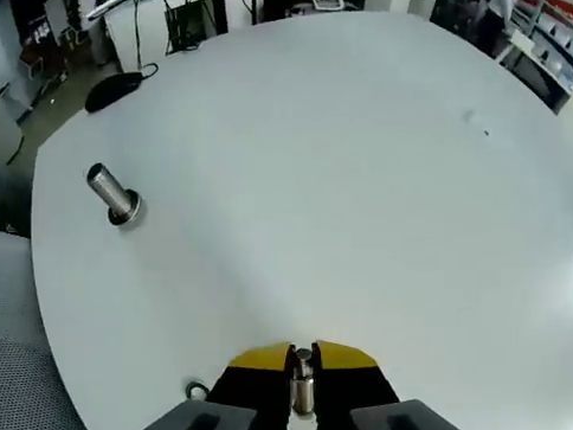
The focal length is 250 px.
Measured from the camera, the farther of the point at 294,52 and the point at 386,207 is the point at 294,52.
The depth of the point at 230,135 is 246 millimetres.
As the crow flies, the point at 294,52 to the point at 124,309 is 412 millimetres.
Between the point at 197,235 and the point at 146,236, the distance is 49 millimetres.
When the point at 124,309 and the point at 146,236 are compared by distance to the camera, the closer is the point at 124,309.
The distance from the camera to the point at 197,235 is 191 millimetres.
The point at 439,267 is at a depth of 176 millimetres.
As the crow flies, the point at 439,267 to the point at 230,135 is 232 millimetres.
